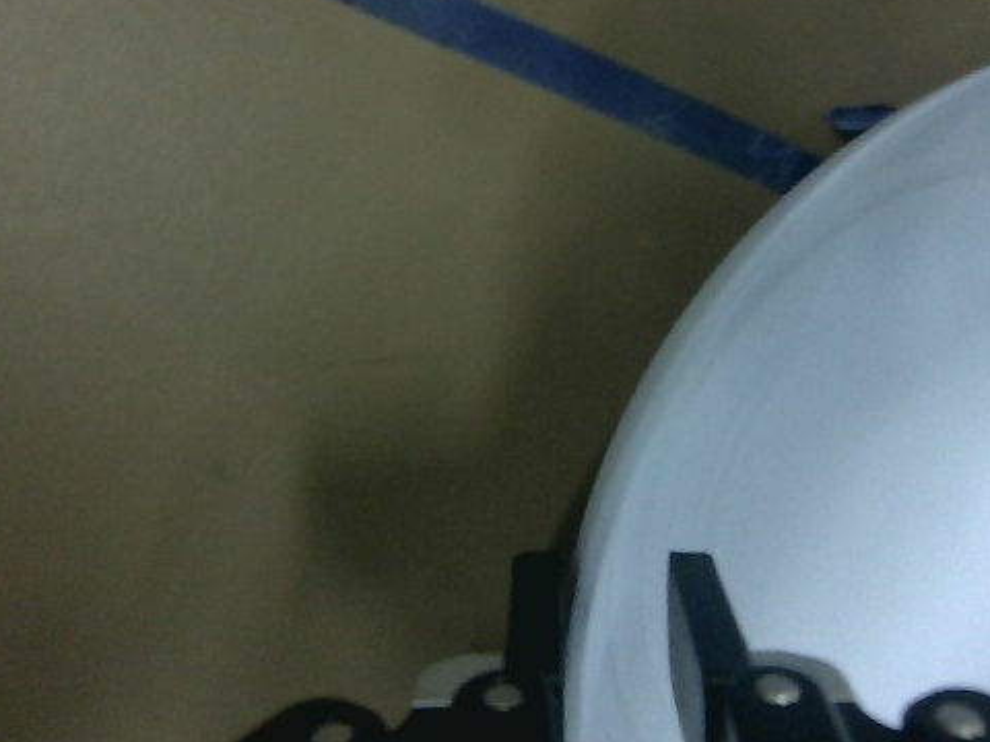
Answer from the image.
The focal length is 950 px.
Q1. teleop check: sideways distance from claw to the plate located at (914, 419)? No need to be exact. Tell me briefly.
A1. Around 0.06 meters to the right.

Q2. In the picture from the camera on the wrist, what's the up/down difference between the plate and the gripper's direction line? No need to be exact. Tell me briefly.
A2. Moving 0.02 meters up aligns it.

Q3. How far forward, along the gripper's axis, is the plate from the tips of the jaws? No need to be exact. Tell me briefly.
A3. 0.04 meters.

